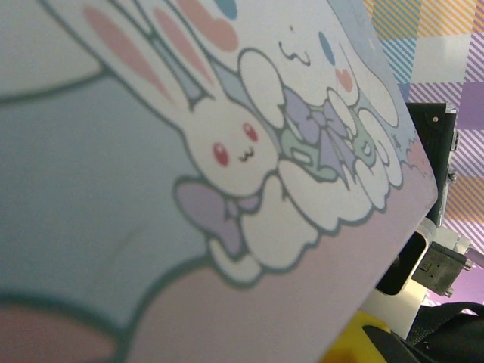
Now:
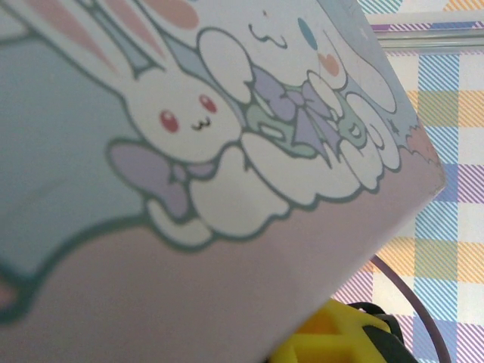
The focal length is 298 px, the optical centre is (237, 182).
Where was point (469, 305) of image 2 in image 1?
out of view
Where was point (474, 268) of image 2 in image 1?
out of view
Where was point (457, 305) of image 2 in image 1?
out of view
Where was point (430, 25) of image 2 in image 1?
out of view
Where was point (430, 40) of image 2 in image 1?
out of view
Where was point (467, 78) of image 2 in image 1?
out of view
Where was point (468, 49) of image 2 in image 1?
out of view
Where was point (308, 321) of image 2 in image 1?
on the gripper
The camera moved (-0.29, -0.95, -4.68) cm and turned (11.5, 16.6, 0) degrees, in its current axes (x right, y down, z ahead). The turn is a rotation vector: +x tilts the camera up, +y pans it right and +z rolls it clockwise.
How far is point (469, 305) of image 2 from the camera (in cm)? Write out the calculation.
In image 1: out of view, so can't triangulate
Depth by eye ≈ 65.0 cm
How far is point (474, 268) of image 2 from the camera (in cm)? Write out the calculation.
In image 1: out of view, so can't triangulate
Depth by eye ≈ 65.6 cm
